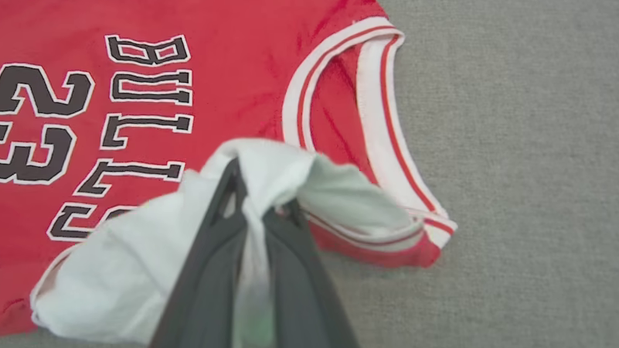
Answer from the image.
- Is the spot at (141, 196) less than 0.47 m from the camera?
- Yes
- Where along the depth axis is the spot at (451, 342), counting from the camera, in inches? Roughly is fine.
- ~8 in
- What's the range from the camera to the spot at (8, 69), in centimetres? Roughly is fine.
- ~25 cm
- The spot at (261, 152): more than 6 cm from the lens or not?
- Yes
